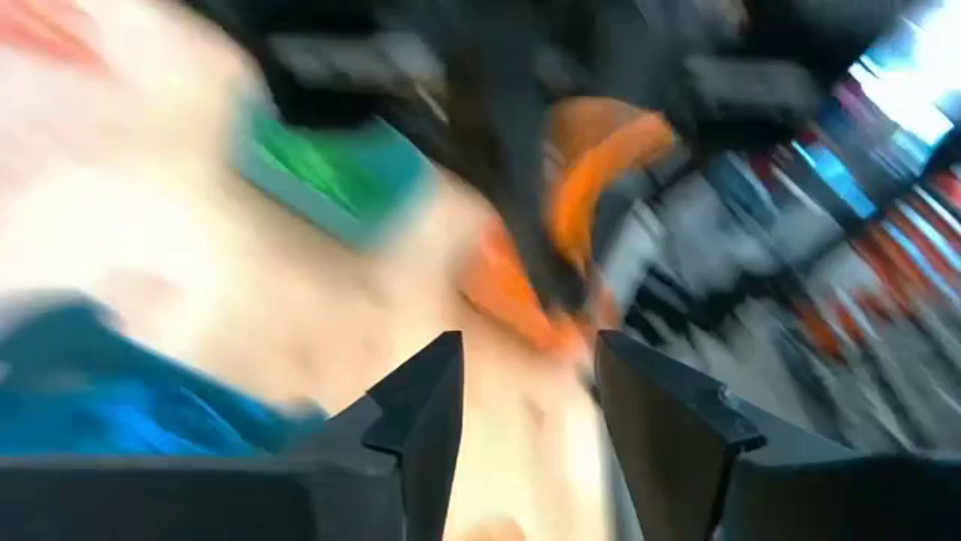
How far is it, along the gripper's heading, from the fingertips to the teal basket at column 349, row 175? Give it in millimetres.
The teal basket at column 349, row 175: 344 mm.
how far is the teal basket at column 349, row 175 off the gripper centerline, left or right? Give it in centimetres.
That's 13.3 cm to the left.
